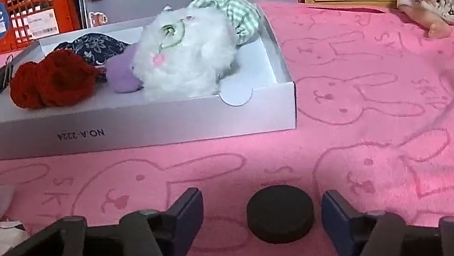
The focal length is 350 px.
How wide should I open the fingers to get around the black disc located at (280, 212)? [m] 0.033 meters
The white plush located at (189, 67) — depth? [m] 0.252 meters
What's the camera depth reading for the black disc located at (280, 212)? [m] 0.164 meters
